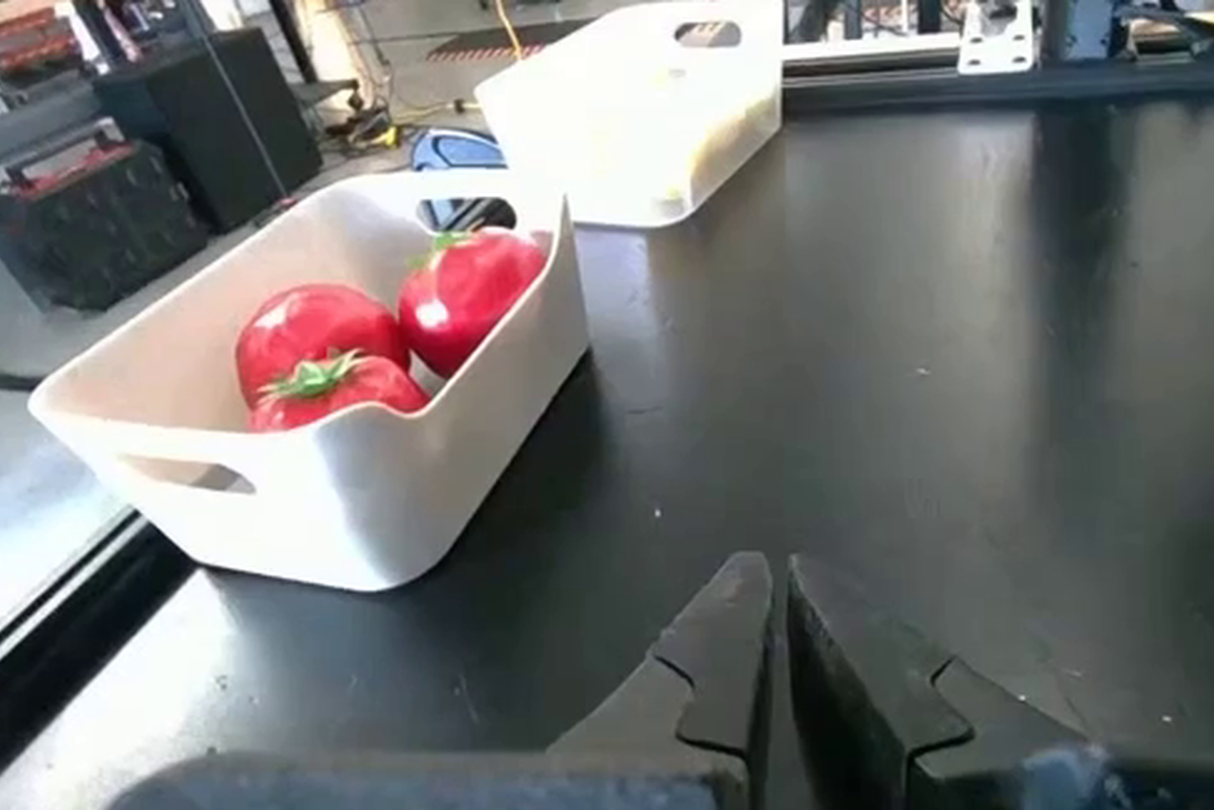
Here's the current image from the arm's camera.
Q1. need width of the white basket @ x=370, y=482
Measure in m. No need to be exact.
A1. Around 0.20 m, I'd say.

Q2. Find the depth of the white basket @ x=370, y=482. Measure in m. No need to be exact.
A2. Roughly 0.26 m.

